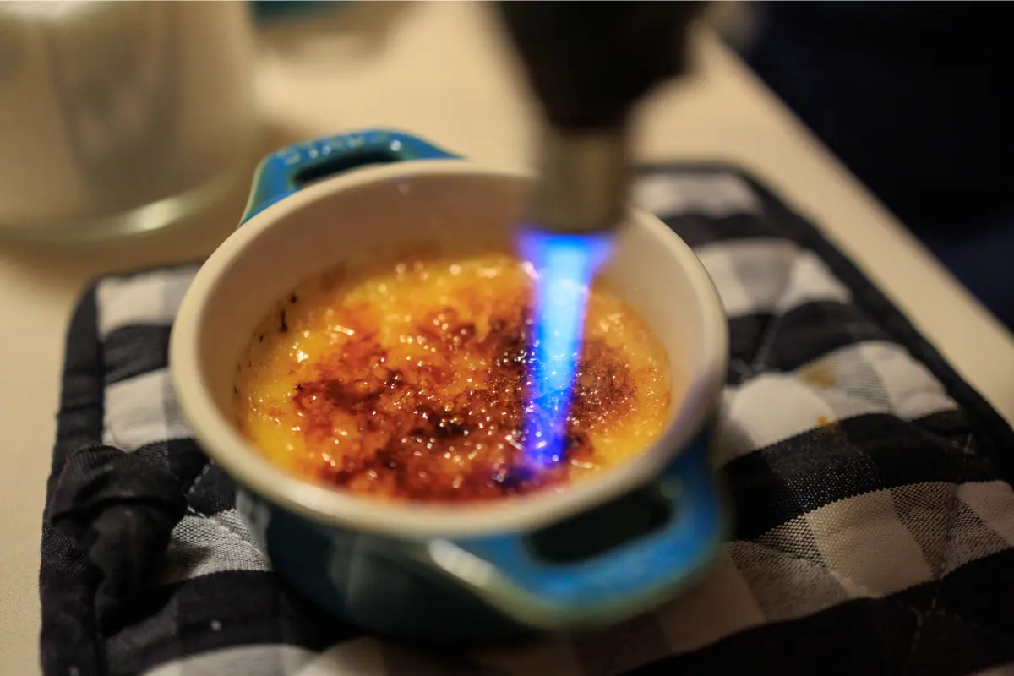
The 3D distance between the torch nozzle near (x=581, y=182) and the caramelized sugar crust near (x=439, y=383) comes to 92mm.
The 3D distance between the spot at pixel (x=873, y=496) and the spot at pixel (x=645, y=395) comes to 53mm.
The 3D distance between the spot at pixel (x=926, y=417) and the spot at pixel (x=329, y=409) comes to 137mm.
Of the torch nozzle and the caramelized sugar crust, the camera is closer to the torch nozzle.
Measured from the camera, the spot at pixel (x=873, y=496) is 278mm away.
